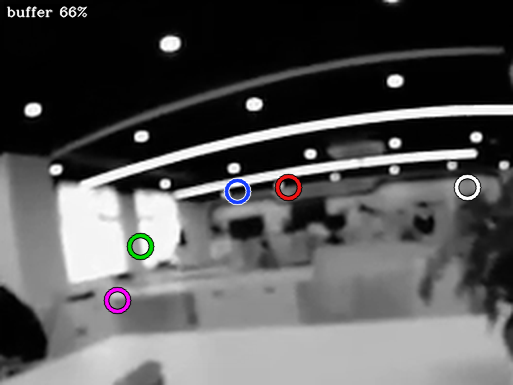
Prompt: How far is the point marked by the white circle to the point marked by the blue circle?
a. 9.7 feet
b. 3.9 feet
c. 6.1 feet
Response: a.

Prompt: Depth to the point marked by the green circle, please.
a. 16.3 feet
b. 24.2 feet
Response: a.

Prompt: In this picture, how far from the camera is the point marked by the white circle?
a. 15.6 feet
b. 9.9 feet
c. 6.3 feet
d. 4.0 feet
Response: a.

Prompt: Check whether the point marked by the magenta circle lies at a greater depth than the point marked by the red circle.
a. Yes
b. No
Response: b.

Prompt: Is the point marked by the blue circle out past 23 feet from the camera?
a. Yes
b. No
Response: b.

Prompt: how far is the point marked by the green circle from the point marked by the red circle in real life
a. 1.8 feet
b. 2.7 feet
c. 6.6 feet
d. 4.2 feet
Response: c.

